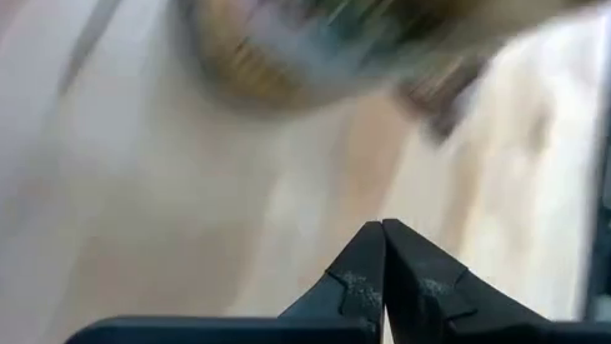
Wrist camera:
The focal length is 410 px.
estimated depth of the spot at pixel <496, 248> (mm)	176
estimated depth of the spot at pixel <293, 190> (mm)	130
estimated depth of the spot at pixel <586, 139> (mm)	218
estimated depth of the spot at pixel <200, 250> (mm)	116
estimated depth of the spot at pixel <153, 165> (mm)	111
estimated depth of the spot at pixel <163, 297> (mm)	111
